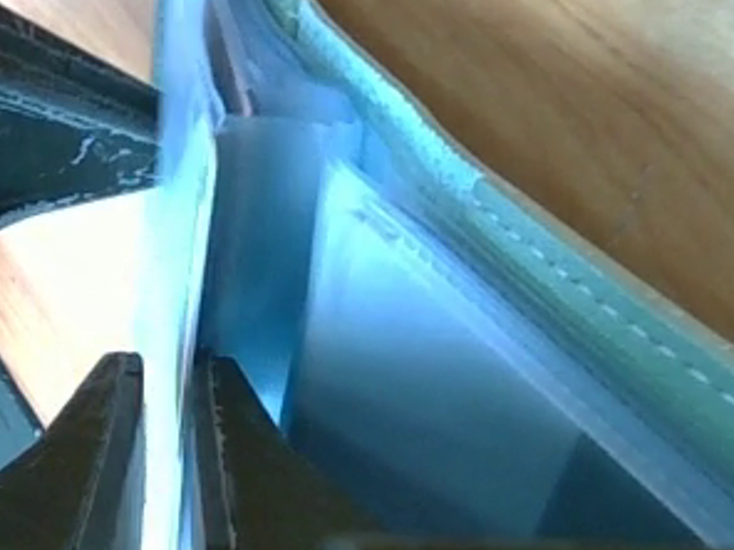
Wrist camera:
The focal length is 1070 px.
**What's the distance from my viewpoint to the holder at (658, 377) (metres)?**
Its depth is about 0.109 m.

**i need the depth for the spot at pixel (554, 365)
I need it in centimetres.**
The spot at pixel (554, 365) sits about 11.8 cm away.

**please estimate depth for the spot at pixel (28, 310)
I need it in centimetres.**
It's about 29.6 cm away.

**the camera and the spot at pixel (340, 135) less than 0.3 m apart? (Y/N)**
Y

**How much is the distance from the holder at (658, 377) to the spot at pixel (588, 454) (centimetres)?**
Roughly 1.2 cm.

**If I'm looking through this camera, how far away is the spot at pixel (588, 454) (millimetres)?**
I'd estimate 117 mm.

